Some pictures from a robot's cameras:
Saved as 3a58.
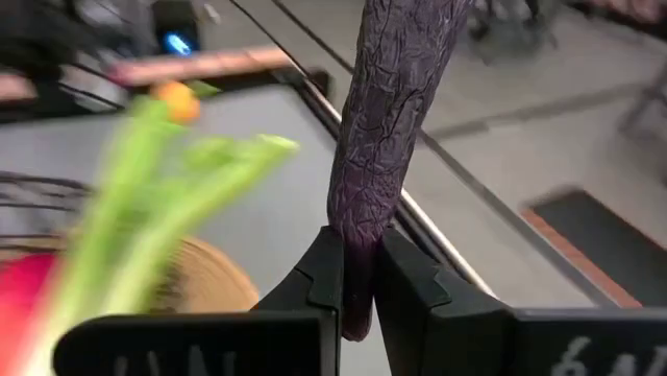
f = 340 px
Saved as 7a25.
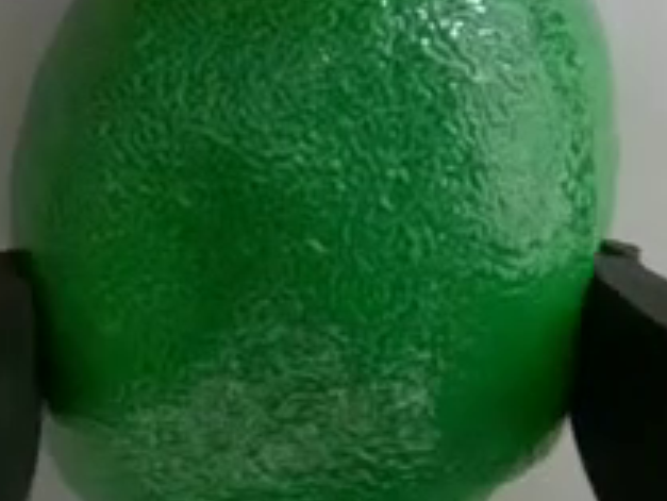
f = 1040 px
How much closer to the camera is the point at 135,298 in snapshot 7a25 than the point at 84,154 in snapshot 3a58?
13.8 inches
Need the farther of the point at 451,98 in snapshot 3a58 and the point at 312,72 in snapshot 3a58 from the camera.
the point at 451,98 in snapshot 3a58
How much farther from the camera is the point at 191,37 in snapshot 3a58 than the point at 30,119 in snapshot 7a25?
65.3 inches
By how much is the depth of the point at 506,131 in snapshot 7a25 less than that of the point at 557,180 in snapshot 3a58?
70.3 inches
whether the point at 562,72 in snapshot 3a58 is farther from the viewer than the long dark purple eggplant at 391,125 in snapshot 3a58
yes
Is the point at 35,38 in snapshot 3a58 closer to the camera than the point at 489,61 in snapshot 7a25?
no
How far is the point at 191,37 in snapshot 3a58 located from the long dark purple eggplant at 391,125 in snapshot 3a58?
77.6 inches
